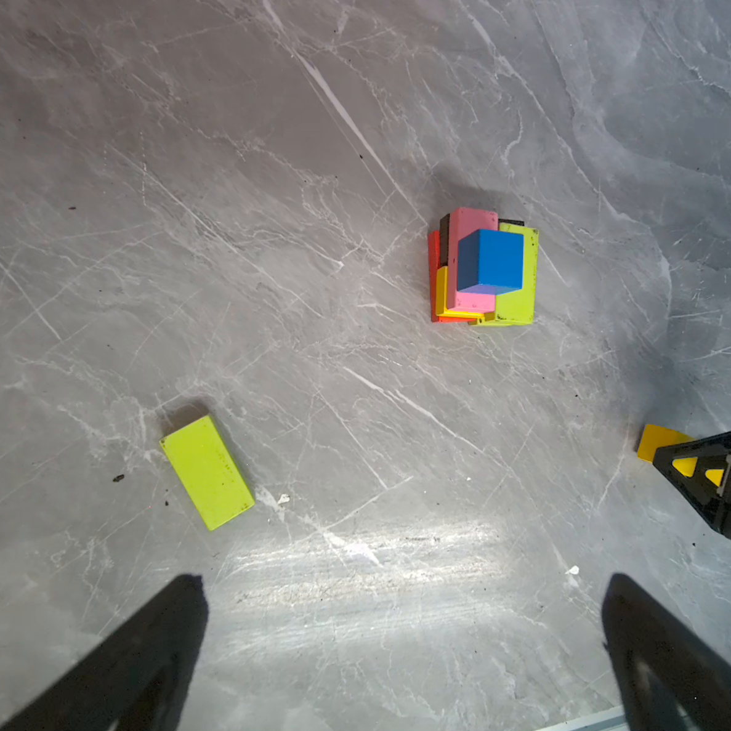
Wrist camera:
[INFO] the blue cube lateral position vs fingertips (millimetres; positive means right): +52
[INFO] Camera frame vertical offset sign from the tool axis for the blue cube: up
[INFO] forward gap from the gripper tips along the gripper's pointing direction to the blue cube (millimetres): 175
